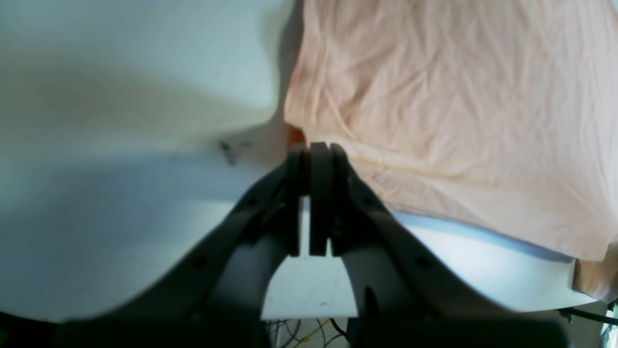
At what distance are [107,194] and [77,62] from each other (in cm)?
6.5

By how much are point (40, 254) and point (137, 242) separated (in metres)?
0.040

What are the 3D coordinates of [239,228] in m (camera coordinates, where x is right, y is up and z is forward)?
(-0.021, -0.014, 0.073)

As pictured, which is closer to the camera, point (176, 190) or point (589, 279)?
point (176, 190)

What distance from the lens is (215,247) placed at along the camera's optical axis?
0.218 ft

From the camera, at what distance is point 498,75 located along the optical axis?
0.248m

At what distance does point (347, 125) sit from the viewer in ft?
0.599

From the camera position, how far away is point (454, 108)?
0.227 meters

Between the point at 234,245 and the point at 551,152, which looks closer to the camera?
the point at 234,245

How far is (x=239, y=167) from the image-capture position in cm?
15.7

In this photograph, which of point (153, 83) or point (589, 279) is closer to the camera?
point (153, 83)

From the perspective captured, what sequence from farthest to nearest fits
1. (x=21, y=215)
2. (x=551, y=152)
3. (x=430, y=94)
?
1. (x=551, y=152)
2. (x=430, y=94)
3. (x=21, y=215)

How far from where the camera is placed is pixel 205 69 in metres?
0.147

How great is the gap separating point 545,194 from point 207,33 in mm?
352

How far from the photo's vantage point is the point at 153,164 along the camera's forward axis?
0.139 metres

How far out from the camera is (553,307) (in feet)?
0.981

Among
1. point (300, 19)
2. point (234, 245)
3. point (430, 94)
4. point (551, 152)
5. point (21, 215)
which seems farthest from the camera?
point (551, 152)

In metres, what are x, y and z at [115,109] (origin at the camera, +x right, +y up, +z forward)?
(-0.100, 0.034, 0.131)

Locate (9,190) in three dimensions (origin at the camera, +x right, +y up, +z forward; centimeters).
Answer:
(-13.9, -0.6, 11.6)

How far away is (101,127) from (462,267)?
0.286m

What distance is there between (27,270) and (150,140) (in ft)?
0.267

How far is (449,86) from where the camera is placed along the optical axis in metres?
0.223

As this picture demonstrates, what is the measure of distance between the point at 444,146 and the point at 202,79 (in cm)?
19.2
